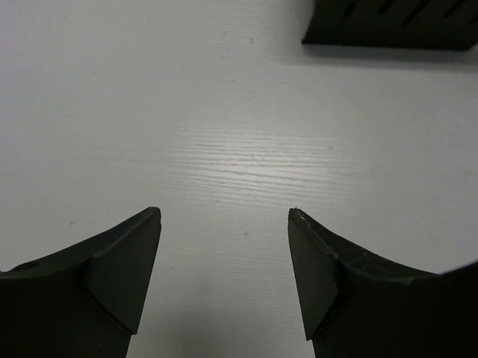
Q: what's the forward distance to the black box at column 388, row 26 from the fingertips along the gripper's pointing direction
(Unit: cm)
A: roughly 22.3 cm
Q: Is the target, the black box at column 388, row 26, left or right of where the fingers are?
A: right
